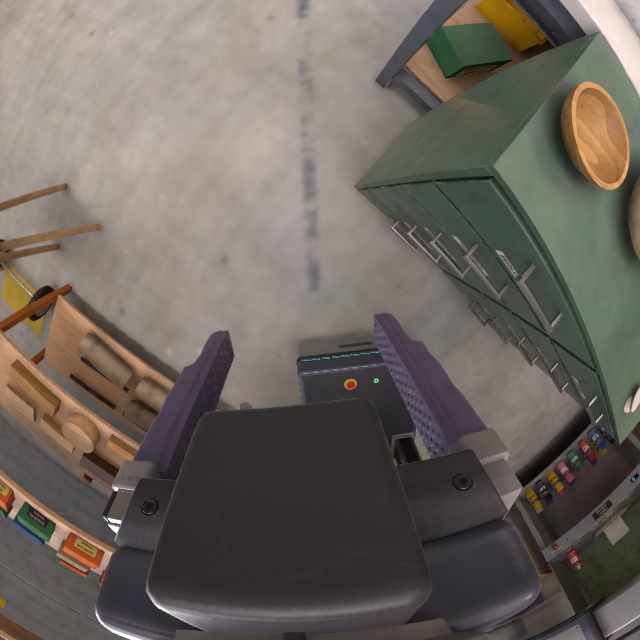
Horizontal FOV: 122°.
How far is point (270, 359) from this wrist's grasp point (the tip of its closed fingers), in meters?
1.198

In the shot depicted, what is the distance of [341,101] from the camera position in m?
0.933

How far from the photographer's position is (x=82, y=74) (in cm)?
72.9

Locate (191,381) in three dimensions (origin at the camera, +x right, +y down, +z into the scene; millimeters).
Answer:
(-53, 25, 115)

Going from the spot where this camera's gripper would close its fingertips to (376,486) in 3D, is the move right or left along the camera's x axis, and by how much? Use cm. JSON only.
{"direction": "right", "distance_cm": 1.7}

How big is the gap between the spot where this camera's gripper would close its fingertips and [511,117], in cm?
37.5

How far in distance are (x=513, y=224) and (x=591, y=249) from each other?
13.2cm

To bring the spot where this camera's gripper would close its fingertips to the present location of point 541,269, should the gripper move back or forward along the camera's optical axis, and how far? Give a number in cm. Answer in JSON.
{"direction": "forward", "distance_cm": 16.6}

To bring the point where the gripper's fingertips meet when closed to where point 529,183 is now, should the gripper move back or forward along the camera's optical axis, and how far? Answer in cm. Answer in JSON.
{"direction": "forward", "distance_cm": 8.2}

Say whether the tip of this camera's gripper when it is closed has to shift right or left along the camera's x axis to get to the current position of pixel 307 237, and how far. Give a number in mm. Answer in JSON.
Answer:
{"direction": "left", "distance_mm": 38}

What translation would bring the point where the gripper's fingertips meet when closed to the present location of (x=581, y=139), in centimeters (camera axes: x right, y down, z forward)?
(32.7, -22.8, 5.1)

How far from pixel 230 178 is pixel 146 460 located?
115.0 cm

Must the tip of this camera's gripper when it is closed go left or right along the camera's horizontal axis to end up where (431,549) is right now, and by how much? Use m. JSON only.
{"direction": "right", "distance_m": 0.029}

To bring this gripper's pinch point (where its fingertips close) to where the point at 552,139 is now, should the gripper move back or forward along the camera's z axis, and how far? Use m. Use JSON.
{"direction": "forward", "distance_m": 0.061}

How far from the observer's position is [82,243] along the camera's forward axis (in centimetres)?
105.1

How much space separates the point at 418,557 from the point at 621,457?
3.205 metres

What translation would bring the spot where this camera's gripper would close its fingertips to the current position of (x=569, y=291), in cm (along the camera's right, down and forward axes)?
(34.7, -4.7, 14.1)

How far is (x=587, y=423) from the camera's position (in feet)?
6.027

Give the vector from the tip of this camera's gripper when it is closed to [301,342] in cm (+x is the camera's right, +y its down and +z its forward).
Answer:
(-7.1, 8.9, 114.4)

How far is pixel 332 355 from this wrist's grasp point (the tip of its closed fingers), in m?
0.997
